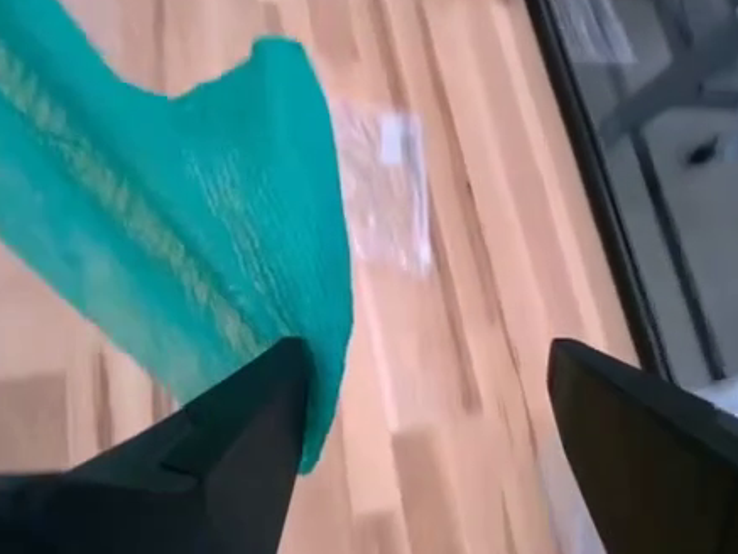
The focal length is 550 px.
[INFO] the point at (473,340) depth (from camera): 48 centimeters.
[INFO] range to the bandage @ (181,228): 13 centimeters.
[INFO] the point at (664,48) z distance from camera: 198 centimeters.
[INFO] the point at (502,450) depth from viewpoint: 45 centimeters.
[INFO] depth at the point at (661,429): 7 centimeters.
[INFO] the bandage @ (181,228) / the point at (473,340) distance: 38 centimeters.
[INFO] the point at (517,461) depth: 45 centimeters.
